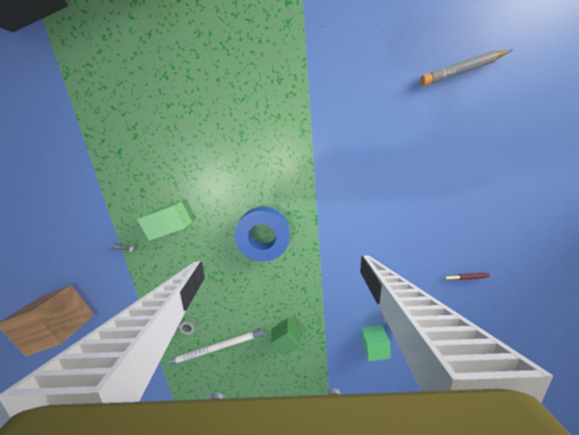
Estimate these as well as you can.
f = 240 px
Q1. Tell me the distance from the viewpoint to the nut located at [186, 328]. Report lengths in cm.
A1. 33.0

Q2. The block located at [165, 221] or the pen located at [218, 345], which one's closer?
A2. block

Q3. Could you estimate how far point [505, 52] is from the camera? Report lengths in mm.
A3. 228

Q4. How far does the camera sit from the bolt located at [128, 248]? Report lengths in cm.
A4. 29.1

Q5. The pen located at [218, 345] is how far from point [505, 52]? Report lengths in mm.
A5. 463

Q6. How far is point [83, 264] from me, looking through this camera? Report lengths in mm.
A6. 305

